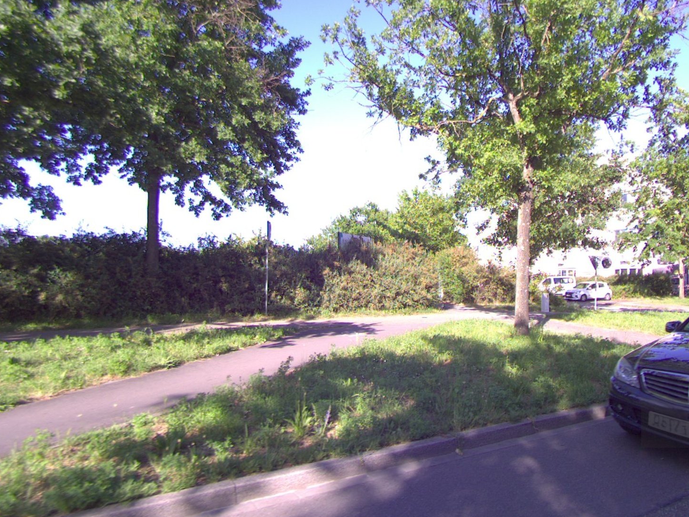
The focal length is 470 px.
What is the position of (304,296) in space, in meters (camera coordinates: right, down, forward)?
(-1.32, 1.23, 15.79)

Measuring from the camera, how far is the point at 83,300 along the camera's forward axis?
1301cm

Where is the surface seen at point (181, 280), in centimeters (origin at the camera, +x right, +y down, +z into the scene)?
(-498, 67, 1461)

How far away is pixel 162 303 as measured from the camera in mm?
14159

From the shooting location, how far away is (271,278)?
15.7 m

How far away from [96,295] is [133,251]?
203cm

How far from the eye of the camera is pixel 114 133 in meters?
6.87

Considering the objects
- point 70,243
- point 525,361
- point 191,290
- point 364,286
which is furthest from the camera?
point 364,286

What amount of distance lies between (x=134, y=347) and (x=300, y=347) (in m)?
2.78

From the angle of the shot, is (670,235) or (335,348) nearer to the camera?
(335,348)

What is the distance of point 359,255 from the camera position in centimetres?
1823

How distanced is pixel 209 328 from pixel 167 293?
4880mm

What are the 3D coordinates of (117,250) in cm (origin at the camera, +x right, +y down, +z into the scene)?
(-676, -22, 1439)

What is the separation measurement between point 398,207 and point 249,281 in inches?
856

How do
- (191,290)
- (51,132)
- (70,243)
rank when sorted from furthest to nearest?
(191,290) > (70,243) > (51,132)

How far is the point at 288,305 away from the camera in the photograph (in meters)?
15.7

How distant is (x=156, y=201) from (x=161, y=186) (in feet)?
9.69

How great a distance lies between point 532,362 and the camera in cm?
675

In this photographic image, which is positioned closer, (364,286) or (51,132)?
(51,132)

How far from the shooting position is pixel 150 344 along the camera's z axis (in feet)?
27.3

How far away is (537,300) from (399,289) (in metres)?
7.59

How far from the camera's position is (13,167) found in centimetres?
1487

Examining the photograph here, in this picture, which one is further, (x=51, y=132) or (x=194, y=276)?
(x=194, y=276)
